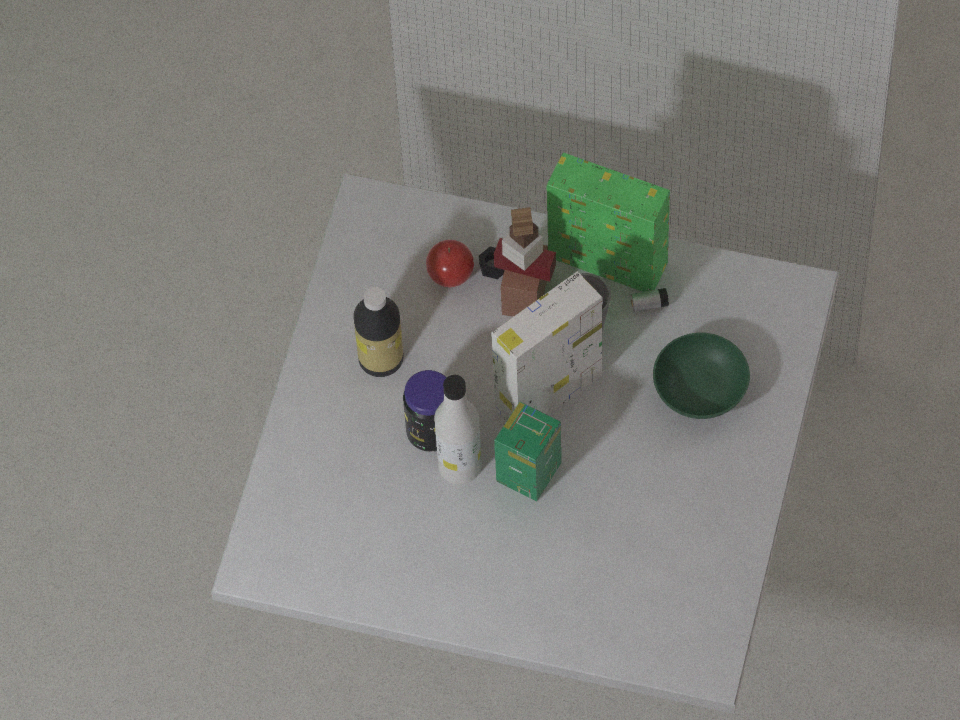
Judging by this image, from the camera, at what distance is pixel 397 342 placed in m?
5.28

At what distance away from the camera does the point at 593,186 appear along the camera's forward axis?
5.25 meters

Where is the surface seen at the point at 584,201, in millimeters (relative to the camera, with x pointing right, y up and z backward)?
(144, 218, -5245)

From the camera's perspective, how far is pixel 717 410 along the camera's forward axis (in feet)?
17.32

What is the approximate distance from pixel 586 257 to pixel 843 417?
93.2 cm

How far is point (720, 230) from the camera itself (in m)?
5.95

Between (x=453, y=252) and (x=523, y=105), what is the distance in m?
0.50

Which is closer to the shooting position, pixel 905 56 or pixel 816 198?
pixel 816 198

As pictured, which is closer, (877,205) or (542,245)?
(542,245)

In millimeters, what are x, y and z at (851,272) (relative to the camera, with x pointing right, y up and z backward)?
(582, 137, -5965)

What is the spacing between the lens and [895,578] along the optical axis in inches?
236.94

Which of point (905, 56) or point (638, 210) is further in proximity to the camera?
point (905, 56)

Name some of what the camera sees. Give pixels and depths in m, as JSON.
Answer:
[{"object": "box", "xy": [608, 223], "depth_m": 5.268}, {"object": "bowl", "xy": [701, 375], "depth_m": 5.316}]

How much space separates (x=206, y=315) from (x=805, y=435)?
100.7 cm

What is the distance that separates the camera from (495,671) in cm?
595.9

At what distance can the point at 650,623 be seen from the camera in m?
5.14

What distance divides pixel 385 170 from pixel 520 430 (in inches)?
53.22

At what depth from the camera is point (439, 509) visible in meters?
5.23
